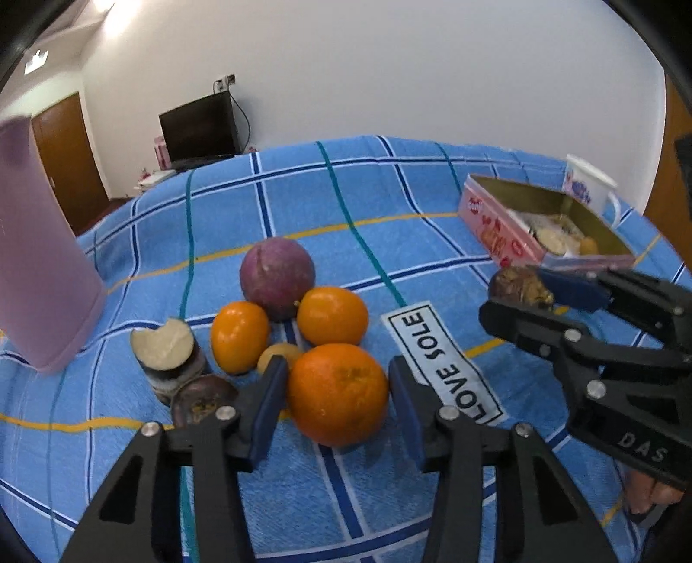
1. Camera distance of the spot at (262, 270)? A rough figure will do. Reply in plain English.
Looks like 145 millimeters.
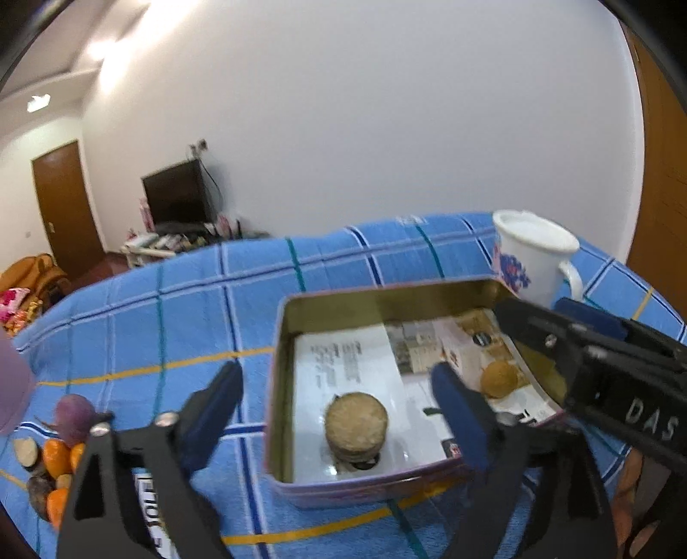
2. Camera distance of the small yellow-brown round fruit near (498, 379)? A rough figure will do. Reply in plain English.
Looks like 152 millimeters.
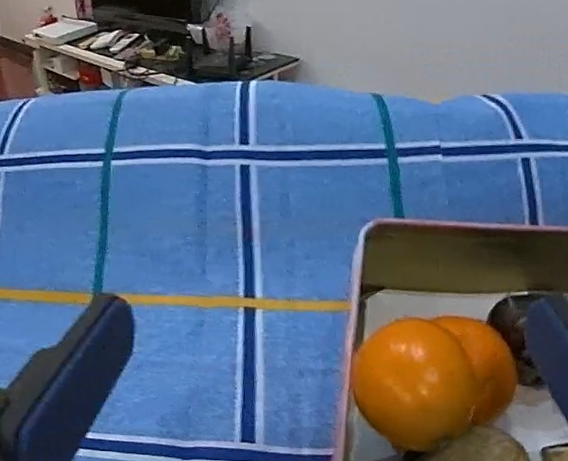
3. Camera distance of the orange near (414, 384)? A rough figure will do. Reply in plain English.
Looks like 122 millimeters.
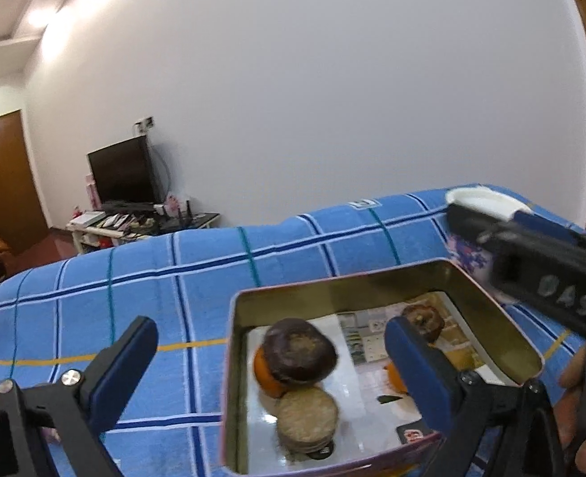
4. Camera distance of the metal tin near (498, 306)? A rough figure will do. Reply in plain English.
Looks like 159 millimeters.
